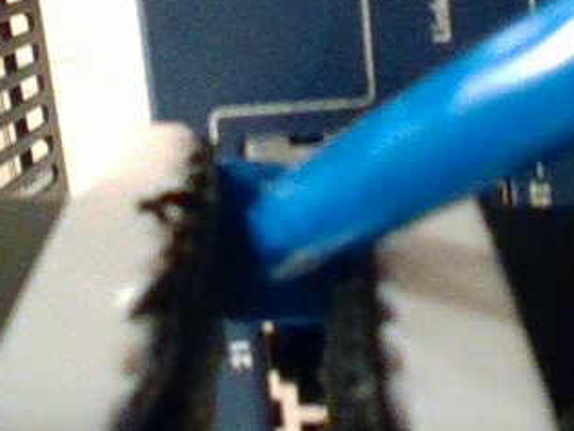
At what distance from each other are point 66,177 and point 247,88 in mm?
460

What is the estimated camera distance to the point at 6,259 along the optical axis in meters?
0.08

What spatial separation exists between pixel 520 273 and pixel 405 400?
18 mm

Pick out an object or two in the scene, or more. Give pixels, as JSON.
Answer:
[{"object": "thin bright-blue cable", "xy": [565, 80]}]

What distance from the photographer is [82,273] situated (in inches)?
3.16

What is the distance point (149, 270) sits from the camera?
3.16 inches

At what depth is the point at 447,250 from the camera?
8.4cm

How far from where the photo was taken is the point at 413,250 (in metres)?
0.08

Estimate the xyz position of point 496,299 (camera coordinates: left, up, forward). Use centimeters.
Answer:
(-1.5, -0.6, 7.7)

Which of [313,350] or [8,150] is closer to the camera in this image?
[313,350]

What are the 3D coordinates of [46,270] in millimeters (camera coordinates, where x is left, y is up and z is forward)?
(17, -4, 81)

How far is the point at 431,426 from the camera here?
0.214ft

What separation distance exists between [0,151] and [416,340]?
43.1 centimetres

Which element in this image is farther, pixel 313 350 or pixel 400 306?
pixel 313 350

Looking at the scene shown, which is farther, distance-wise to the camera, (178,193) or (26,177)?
(26,177)

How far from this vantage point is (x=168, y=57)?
0.11 m

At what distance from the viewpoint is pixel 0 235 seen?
0.09 metres
